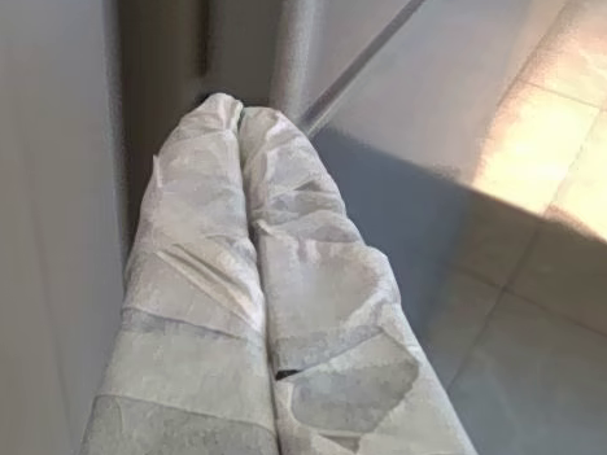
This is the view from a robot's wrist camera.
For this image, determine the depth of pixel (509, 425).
The photo places pixel (509, 425) at a depth of 1.25 m.
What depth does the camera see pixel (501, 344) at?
In camera coordinates, pixel (501, 344) has a depth of 1.34 m.
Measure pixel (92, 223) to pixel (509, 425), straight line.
As the crow flies, pixel (92, 223) to pixel (509, 425) is 0.91 m.
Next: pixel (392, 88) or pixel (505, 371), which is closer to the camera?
Looking at pixel (392, 88) and pixel (505, 371), the camera sits closer to pixel (392, 88).
